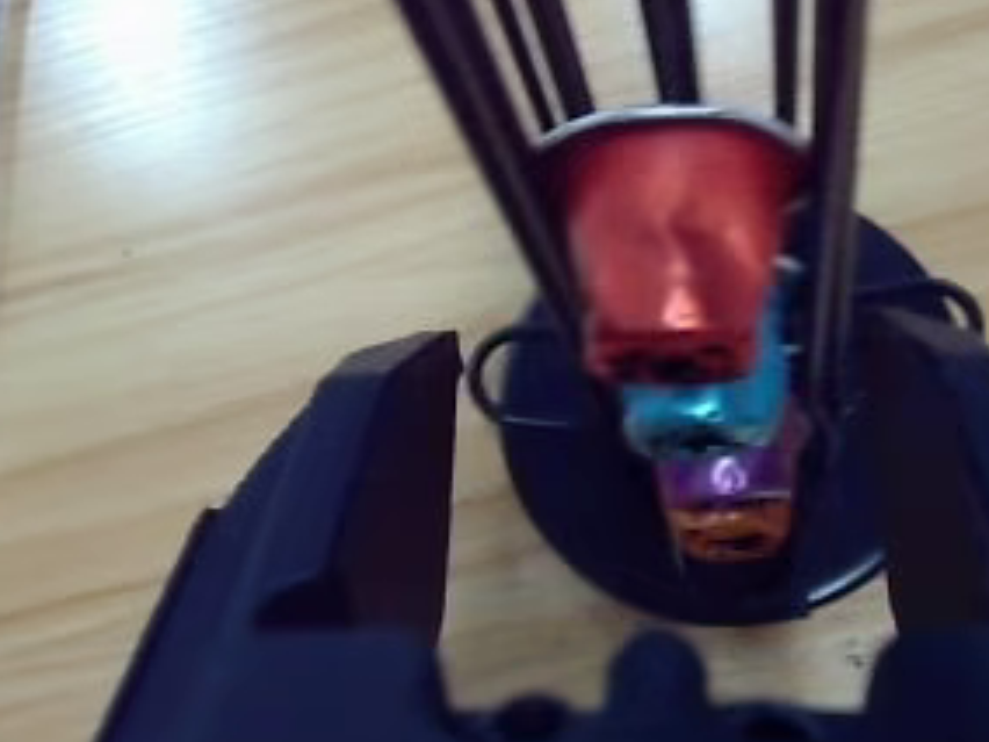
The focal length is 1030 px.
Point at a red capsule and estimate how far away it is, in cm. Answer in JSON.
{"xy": [673, 193], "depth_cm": 11.2}
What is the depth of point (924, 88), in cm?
27.4
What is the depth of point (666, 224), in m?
0.112
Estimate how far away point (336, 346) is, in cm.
26.8
